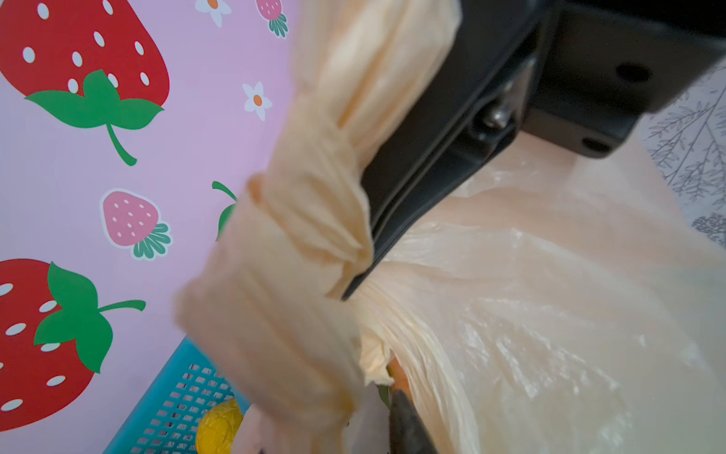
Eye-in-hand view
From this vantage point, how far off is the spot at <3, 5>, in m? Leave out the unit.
0.304

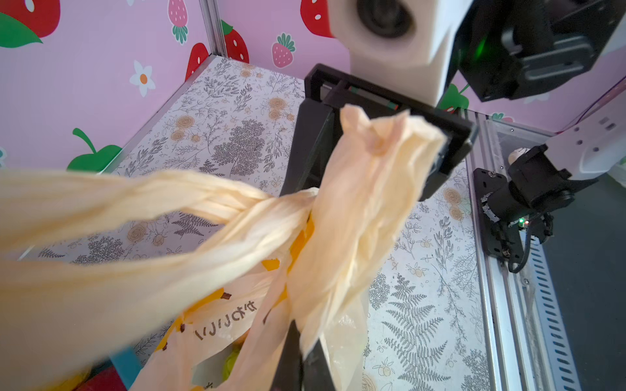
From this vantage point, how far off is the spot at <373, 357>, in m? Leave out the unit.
0.319

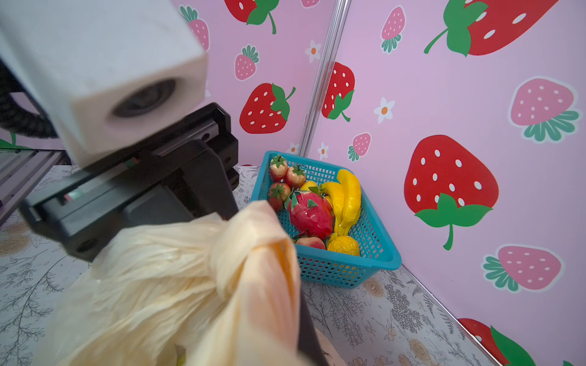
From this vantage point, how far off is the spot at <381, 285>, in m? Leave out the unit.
0.416

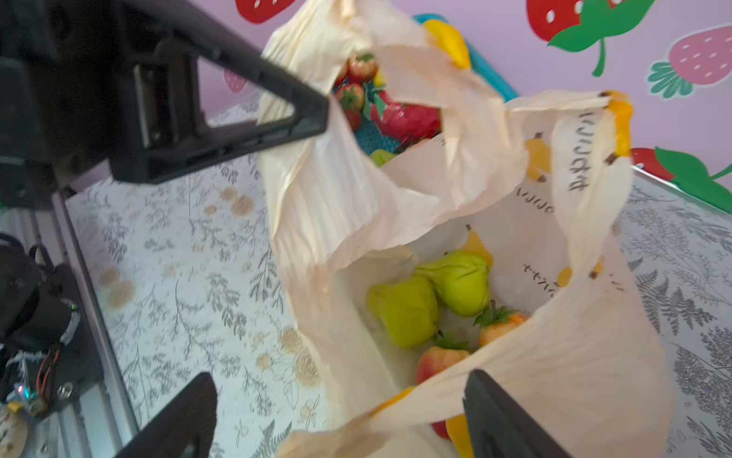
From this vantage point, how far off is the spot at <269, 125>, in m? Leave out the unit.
0.129

